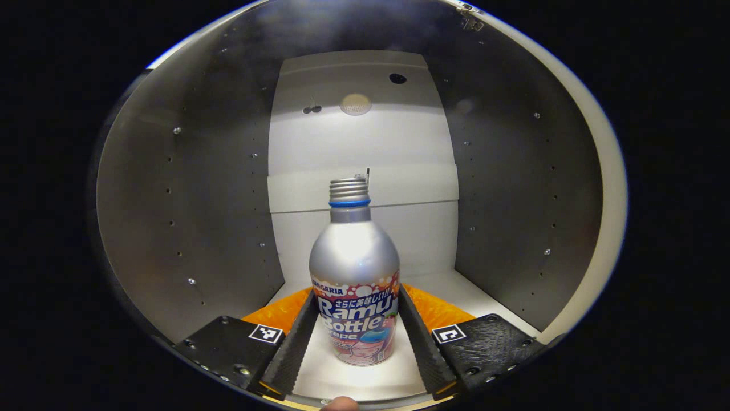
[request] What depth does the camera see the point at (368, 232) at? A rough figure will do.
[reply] 11 cm
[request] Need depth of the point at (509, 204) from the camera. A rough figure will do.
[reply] 18 cm
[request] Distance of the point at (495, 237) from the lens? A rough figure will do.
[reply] 21 cm
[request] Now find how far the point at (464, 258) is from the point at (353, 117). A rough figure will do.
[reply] 36 cm
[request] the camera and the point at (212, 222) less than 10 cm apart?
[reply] No
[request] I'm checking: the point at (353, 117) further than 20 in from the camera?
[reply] No
